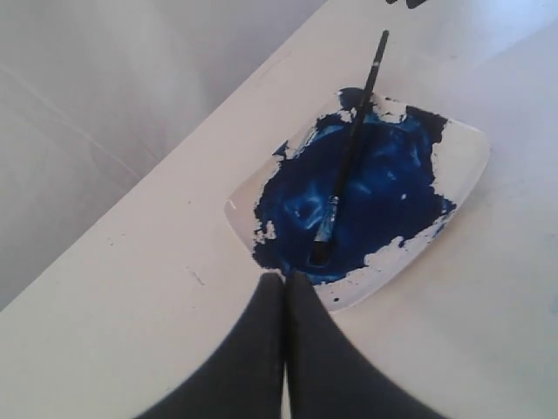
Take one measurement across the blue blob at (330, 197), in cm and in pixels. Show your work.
True size: about 19.4 cm
Opposite edges: (256, 205), (432, 188)
Size in the image = sqrt((432 - 256)^2 + (205 - 188)^2) = 177 px
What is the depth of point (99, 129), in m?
0.67
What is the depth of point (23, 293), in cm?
61.4
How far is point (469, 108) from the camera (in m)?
0.46
